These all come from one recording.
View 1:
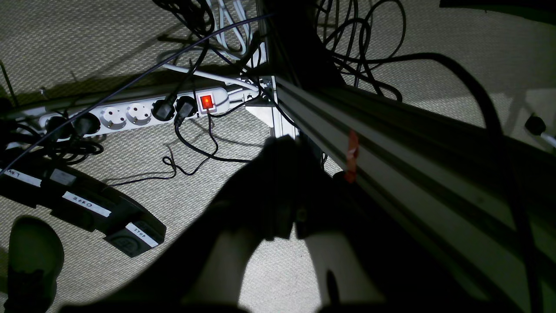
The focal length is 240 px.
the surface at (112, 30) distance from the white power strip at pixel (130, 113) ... 15 cm.
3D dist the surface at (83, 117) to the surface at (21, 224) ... 33 cm.
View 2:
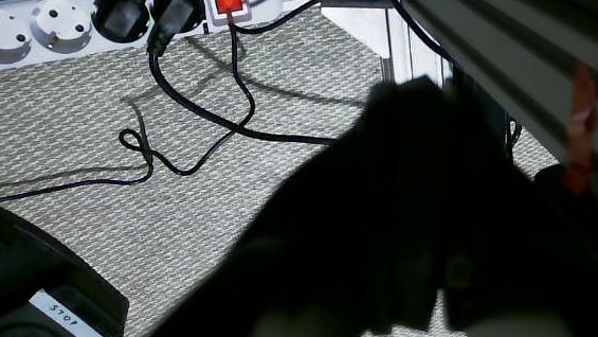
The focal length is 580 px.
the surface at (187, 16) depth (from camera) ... 50 cm.
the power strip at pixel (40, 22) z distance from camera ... 49 cm.
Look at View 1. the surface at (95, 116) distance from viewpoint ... 44 cm.
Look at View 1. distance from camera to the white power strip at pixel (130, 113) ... 45 cm.
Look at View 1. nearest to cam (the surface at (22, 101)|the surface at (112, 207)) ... The surface at (22, 101).
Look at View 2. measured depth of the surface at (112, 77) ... 58 cm.
